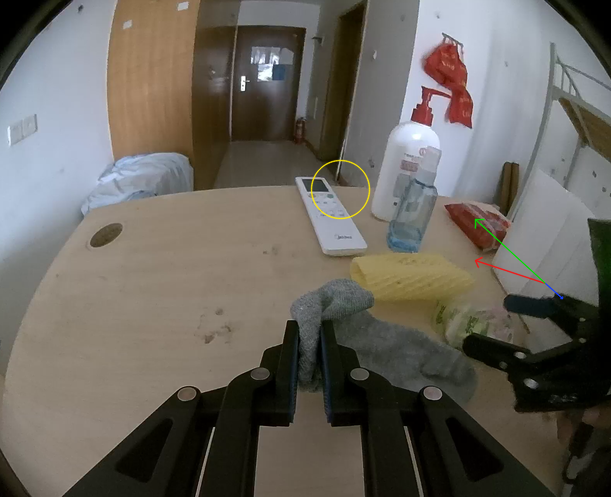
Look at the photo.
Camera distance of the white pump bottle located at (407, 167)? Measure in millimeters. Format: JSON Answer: {"value_mm": 263}
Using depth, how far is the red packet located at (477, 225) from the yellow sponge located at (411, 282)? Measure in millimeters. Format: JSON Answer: {"value_mm": 233}
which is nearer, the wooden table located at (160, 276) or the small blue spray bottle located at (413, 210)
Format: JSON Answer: {"value": "wooden table"}
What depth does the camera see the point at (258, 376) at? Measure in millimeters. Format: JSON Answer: {"value_mm": 73}
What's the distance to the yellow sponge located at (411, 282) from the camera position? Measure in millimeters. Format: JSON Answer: {"value_mm": 186}
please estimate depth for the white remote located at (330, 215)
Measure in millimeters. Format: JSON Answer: {"value_mm": 281}
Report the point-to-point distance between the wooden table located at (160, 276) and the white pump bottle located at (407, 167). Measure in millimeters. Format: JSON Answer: {"value_mm": 303}
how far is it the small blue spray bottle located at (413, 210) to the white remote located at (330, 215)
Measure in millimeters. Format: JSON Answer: {"value_mm": 97}
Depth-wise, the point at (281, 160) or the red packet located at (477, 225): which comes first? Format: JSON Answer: {"value": "red packet located at (477, 225)"}
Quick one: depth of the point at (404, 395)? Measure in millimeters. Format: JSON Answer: {"value_mm": 66}
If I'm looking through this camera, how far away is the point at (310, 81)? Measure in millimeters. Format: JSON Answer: {"value_mm": 3034}
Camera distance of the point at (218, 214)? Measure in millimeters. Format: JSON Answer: {"value_mm": 296}
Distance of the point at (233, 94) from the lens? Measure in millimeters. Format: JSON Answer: {"value_mm": 2945}
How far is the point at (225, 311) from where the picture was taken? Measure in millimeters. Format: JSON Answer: {"value_mm": 183}
